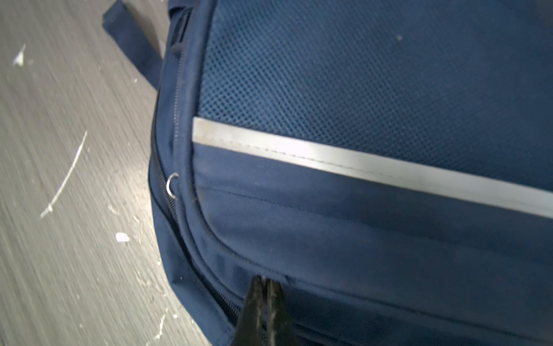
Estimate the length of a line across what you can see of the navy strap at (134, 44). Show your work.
True span: about 2.5 cm
Opposite edges: (124, 52), (145, 37)
Span in pixels = sqrt((145 - 124)^2 + (52 - 37)^2) = 26 px
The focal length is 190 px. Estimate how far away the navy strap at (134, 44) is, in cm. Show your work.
Distance from the camera = focal length * true span / span in pixels = 190 * 2.5 / 26 = 18.3 cm
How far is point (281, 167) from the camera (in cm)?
7.5
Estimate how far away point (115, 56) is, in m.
0.189
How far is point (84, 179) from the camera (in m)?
0.176
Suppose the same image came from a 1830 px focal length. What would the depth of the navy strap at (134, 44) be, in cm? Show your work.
Distance from the camera = focal length * true span / span in pixels = 1830 * 2.5 / 26 = 176.0 cm
